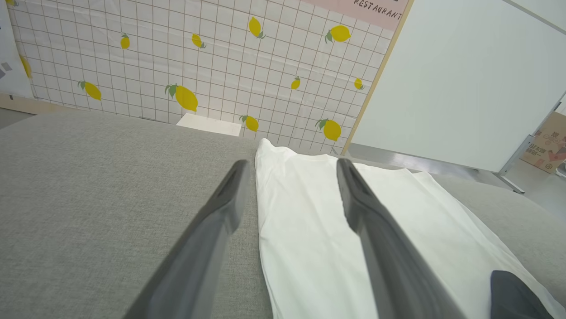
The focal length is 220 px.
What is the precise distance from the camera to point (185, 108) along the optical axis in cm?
81.4

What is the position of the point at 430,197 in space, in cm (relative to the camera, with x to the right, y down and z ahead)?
(23.7, 6.1, 35.8)

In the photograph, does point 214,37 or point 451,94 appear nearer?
point 214,37

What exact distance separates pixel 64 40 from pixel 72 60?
2.51 inches

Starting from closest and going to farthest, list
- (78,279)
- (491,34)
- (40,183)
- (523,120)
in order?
(78,279) → (40,183) → (491,34) → (523,120)

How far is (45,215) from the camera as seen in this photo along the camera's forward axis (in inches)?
7.45

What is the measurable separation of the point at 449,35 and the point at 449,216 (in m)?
0.89

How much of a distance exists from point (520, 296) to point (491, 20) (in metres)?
1.09

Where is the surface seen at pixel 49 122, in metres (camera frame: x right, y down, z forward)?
(-0.334, -0.053, 0.304)

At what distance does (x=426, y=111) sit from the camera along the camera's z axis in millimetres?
1040

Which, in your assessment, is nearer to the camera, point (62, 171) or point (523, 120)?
point (62, 171)

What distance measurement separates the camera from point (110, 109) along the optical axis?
80.0cm

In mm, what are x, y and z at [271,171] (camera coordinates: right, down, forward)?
(-16, 16, 313)

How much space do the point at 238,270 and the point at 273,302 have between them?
0.04 metres

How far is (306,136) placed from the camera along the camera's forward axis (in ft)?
2.95

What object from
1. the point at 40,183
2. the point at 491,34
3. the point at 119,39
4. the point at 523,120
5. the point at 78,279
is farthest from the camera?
the point at 523,120

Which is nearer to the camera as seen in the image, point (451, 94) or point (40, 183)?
point (40, 183)

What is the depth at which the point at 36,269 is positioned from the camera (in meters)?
0.15

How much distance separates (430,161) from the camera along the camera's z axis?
1219 mm

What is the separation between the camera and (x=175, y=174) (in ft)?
0.88

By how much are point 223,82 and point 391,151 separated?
890 millimetres

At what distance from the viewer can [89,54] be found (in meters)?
0.69

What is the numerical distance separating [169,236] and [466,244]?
0.36 metres
